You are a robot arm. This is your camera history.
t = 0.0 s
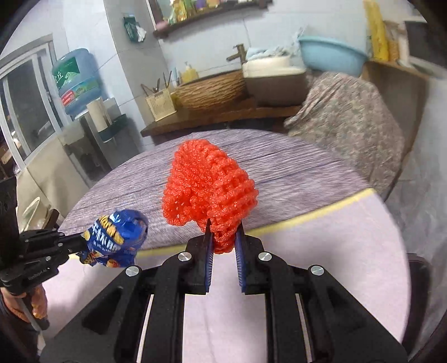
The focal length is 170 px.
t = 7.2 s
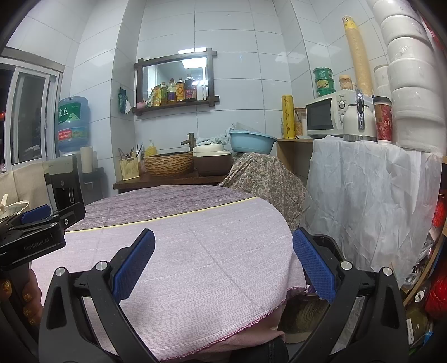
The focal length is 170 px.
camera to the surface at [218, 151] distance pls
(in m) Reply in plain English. It's about 1.012 m away.
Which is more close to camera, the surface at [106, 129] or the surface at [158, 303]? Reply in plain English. The surface at [158, 303] is closest.
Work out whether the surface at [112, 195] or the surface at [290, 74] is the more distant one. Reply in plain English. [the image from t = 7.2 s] The surface at [290, 74].
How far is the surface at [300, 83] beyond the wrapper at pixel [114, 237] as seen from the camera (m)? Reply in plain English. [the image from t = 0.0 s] The gap is 0.372 m.
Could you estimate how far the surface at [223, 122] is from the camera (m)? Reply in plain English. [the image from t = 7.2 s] Its depth is about 1.419 m.
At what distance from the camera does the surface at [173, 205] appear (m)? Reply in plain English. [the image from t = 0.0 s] It's roughly 0.124 m from the lens.
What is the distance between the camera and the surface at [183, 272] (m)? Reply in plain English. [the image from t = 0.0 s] Somewhere near 0.069 m.
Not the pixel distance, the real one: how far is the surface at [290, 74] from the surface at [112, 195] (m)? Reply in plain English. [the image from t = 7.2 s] Straight line: 1.856 m.
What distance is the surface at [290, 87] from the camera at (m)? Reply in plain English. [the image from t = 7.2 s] Estimated at 1.372 m.
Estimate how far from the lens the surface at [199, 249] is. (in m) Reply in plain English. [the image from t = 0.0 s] It's roughly 0.083 m from the lens.
